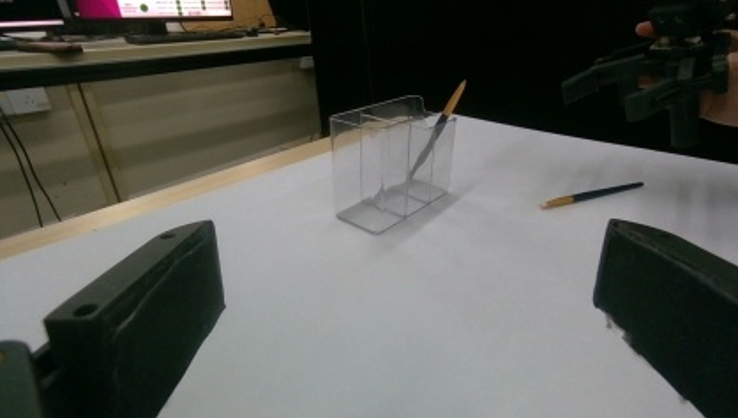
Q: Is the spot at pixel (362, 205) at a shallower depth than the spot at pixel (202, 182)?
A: yes
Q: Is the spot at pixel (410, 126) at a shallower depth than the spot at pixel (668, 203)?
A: yes
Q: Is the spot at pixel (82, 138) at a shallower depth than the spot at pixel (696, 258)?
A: no
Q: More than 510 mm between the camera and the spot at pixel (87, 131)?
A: yes
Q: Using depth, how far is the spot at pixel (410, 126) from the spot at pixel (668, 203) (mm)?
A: 298
